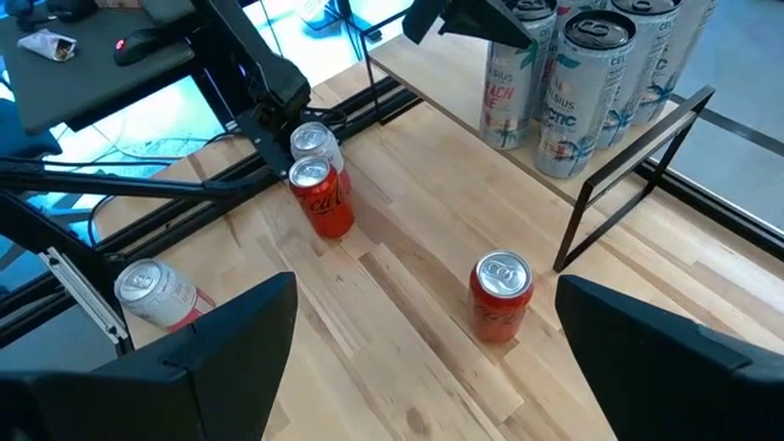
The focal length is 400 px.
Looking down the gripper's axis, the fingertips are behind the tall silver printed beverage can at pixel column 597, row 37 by 24.6cm.
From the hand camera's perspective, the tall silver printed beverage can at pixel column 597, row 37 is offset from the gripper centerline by 8.2cm up.
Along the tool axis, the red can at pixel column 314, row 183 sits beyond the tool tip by 39.5cm.
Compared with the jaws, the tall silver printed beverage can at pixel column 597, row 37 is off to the right.
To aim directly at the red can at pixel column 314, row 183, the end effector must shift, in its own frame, down.
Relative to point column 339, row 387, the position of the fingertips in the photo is higher.
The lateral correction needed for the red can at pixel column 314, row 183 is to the left.
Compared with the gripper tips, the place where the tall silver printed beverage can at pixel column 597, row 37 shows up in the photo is higher.
